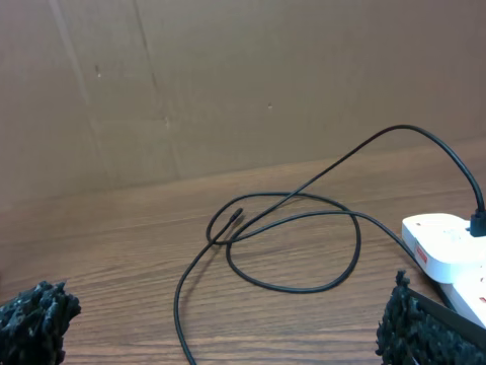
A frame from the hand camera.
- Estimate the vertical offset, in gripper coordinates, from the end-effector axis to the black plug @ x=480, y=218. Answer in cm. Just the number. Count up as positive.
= -7.4
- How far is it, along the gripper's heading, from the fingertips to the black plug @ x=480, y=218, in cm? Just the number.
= 17.1
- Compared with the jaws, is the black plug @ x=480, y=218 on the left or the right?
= right
